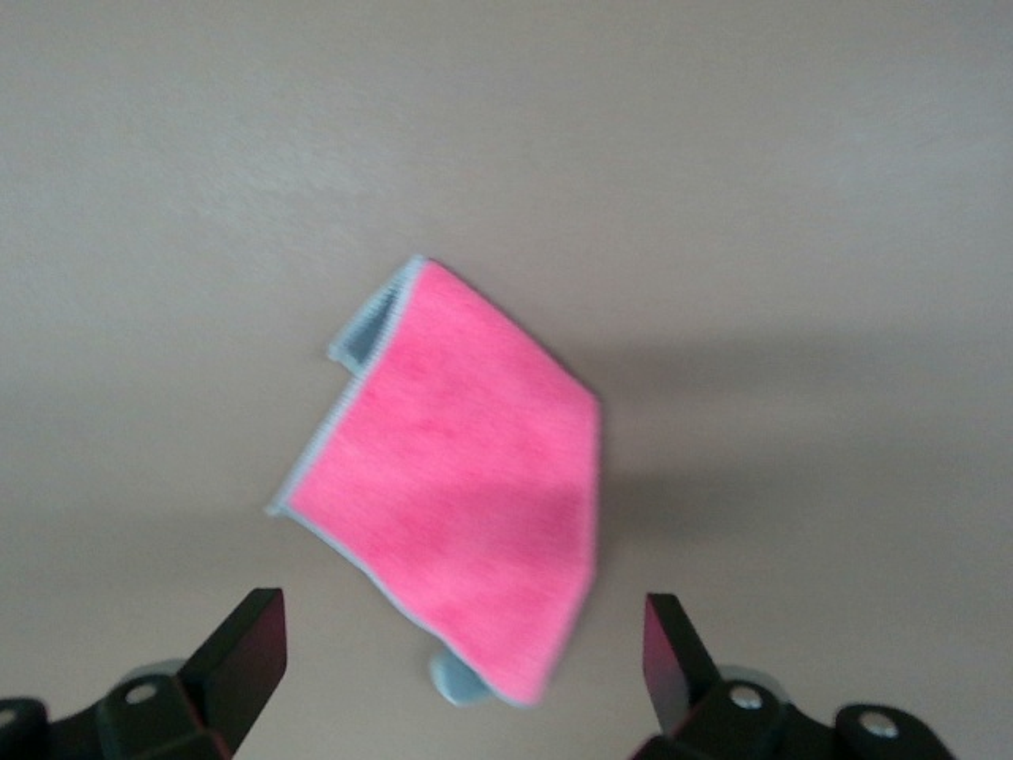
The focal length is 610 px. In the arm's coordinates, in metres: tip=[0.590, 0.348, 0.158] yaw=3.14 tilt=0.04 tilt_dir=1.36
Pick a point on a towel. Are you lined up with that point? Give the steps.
Towel: pixel (448, 474)
Where the gripper would land: (488, 454)
Gap right in the image ≈ -0.022 m
Gap up in the image ≈ -0.011 m
Image right, in the arm's axes = (cos(yaw), sin(yaw)) = (cos(3.14), sin(3.14)) = (-1.000, 0.002)
Image up, in the arm's axes = (-sin(yaw), cos(yaw)) = (-0.002, -1.000)
Move = gap right × image right + gap up × image up = -0.022 × (-1.000, 0.002) + (-0.011) × (-0.002, -1.000) = (0.022, 0.011) m
New position = tip + move = (0.590, 0.348) + (0.022, 0.011) = (0.612, 0.359) m
Distance to move = √(0.022² + 0.011²) = 0.025 m
Lined up (within 0.02 m)? 0.025 ≥ 0.02, so no
